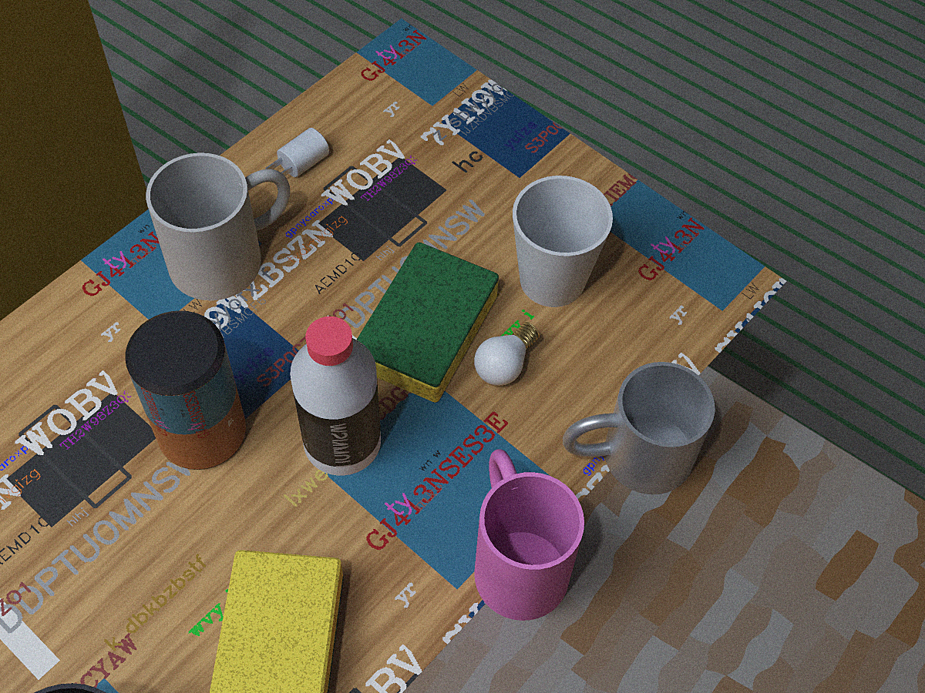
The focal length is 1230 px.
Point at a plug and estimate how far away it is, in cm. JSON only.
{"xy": [301, 153], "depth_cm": 103.8}
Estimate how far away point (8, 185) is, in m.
1.276
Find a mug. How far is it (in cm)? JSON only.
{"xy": [657, 416], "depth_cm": 94.0}
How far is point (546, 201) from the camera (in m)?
0.967
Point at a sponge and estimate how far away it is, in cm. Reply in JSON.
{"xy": [428, 319], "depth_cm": 94.8}
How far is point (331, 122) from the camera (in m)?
1.088
